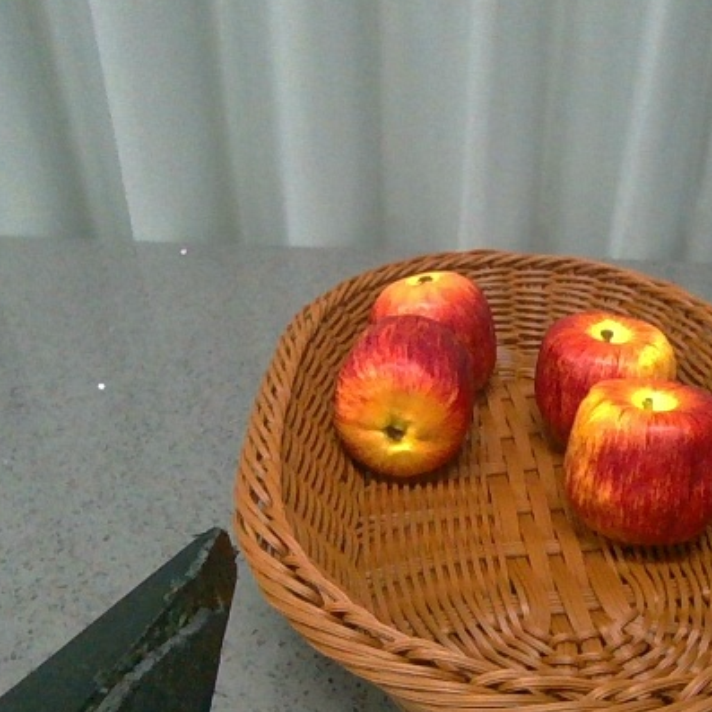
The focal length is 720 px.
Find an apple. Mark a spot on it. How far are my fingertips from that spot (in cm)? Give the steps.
Where the fingertips would meet: at (521, 539), depth ≈ 10.2 cm
Apple: at (648, 449), depth ≈ 27.1 cm
Ahead = object depth - fingertip depth = 27.1 - 10.2 = 16.9 cm
Right of the fingertips ≈ 6.3 cm
Down from the fingertips ≈ 0.2 cm
Straight-line distance = sqrt(ahead^2 + right^2 + down^2) = sqrt(16.9^2 + 6.3^2 + 0.2^2) = 18.0 cm
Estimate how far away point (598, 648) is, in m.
0.26
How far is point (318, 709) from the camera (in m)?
0.25
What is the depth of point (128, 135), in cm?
62.3
